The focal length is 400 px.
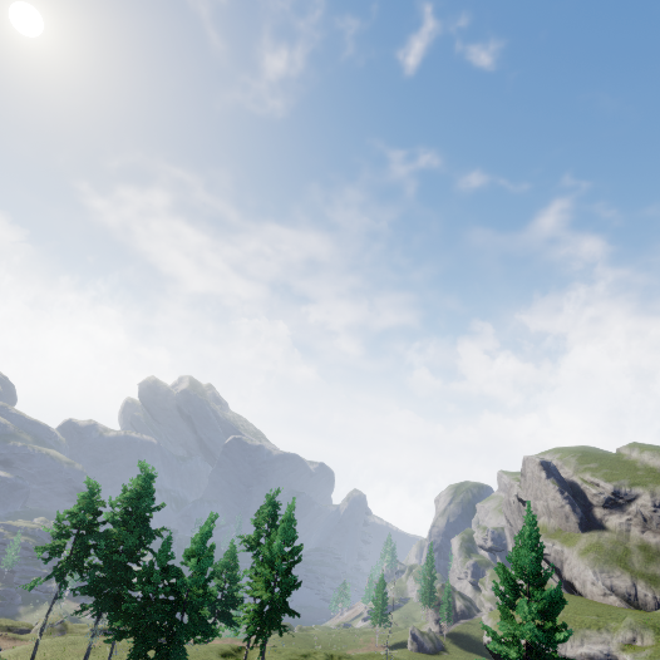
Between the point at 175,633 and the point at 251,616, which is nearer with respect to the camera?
the point at 175,633

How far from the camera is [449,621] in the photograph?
71053mm

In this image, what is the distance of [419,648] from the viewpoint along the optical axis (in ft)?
215

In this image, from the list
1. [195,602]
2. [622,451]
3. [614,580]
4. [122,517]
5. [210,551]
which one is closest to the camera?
[195,602]

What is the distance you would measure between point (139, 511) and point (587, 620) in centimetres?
5008

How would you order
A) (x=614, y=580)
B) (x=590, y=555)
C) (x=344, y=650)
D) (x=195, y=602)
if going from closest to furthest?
1. (x=195, y=602)
2. (x=614, y=580)
3. (x=590, y=555)
4. (x=344, y=650)

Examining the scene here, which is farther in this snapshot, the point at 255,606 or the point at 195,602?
the point at 255,606

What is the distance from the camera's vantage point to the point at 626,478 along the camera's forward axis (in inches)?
2604

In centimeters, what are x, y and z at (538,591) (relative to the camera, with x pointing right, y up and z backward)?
(1139, -1431, -2229)

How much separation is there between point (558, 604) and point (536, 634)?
81.3 inches

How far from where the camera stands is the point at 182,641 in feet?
80.3

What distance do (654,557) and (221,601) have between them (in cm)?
5843

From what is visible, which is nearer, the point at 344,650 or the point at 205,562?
the point at 205,562

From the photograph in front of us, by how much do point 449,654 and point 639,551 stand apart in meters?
33.8

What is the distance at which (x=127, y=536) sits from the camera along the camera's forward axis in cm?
2865

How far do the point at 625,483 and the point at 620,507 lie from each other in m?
3.85

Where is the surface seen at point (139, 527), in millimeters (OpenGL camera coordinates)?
(-14097, -14523, -29338)

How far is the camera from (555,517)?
68.9 metres

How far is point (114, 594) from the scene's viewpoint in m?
29.2

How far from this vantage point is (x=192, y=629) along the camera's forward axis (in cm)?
2477

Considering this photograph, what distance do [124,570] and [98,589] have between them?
6.54ft

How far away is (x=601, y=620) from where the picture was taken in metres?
45.6

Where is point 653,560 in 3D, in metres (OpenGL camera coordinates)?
(44.47, -31.71, -56.49)
